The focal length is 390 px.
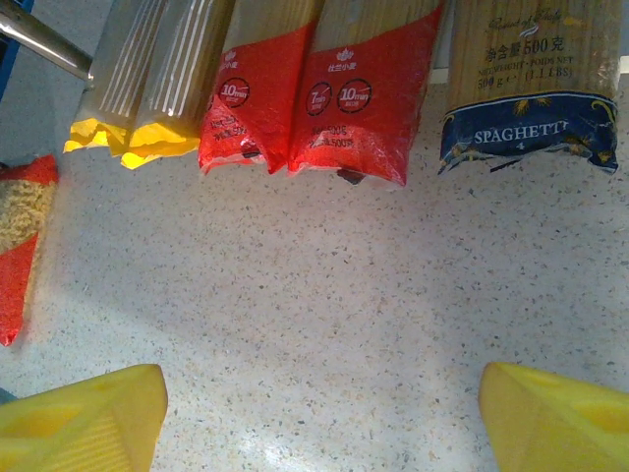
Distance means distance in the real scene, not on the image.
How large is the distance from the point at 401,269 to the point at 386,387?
0.273ft

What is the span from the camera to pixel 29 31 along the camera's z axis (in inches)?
12.38

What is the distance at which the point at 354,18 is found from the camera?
22.7 cm

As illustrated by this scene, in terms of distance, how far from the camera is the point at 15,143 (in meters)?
0.554

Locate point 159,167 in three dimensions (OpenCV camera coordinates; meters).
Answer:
(-0.168, -0.078, 0.412)

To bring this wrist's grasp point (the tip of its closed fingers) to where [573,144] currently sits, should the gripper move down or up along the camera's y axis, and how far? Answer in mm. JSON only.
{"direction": "up", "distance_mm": 77}

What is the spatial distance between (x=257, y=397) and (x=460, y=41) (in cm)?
28.3

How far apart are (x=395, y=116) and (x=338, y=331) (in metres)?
0.162

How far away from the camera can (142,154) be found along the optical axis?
0.968ft

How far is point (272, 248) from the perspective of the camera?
330mm

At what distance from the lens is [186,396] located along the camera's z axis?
337mm

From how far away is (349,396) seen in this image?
10.90 inches

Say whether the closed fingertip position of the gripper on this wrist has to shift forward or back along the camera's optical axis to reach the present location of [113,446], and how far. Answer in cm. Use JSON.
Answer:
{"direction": "back", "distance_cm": 2.2}

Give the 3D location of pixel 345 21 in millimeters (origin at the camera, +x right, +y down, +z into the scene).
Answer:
(18, -131, 229)

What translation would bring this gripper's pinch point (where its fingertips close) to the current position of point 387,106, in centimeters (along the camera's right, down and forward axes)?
(3.7, -10.7, 11.4)

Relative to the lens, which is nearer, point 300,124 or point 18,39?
point 300,124

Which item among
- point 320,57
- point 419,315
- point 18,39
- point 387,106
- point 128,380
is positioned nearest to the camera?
point 128,380

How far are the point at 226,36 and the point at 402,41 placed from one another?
142 mm

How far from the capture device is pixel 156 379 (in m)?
0.089

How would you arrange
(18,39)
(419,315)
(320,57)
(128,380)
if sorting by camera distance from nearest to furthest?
(128,380)
(320,57)
(419,315)
(18,39)

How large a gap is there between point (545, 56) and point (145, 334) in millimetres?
379

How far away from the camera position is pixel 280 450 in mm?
290

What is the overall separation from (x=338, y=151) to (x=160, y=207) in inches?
9.66

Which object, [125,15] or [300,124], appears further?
[125,15]

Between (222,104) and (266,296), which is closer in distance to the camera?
(222,104)

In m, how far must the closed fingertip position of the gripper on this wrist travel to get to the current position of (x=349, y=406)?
0.203

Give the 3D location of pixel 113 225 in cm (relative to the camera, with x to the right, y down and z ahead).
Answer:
(-22.5, -1.6, 42.5)
